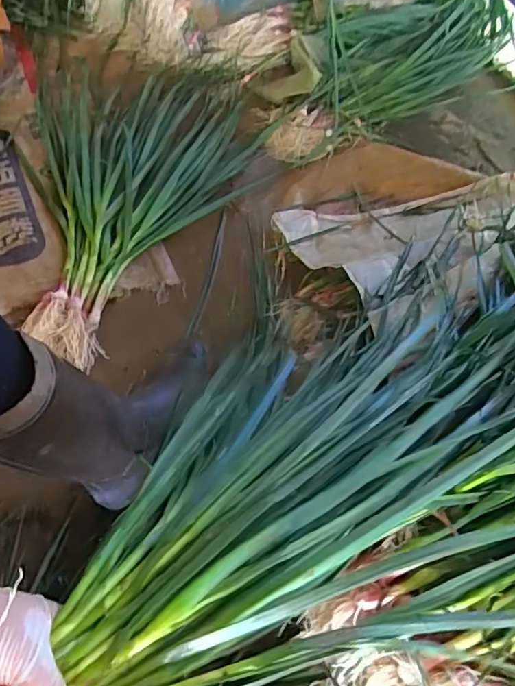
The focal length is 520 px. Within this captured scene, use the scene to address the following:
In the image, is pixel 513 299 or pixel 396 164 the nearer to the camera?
pixel 513 299

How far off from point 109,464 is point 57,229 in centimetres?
42.6

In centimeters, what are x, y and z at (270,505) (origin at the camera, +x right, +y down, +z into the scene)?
(0.9, 10.9, 35.0)

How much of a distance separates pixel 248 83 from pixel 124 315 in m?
0.546

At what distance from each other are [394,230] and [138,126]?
18.74 inches

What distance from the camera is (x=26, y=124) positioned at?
37.83 inches

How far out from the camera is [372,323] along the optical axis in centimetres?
60.2

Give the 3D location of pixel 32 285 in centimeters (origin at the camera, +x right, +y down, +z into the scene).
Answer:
(-32.2, -8.3, 73.2)

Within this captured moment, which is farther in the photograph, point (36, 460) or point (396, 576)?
point (36, 460)

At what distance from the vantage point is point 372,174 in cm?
91.3

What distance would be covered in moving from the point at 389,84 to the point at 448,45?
0.138 metres

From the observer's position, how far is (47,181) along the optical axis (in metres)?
0.863

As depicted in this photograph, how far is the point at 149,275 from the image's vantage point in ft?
2.621

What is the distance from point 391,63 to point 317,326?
0.601 metres

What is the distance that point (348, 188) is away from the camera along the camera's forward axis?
899 millimetres

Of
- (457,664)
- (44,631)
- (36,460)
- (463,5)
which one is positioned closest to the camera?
(44,631)

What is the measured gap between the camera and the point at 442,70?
971mm

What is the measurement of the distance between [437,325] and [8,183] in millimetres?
717

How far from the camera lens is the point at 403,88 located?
0.970m

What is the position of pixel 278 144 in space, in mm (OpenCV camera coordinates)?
(38, -363, 939)

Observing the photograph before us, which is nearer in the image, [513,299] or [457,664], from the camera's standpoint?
[457,664]

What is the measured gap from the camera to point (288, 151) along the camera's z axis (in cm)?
93.4

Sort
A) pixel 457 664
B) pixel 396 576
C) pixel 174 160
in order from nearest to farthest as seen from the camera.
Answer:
pixel 457 664 < pixel 396 576 < pixel 174 160
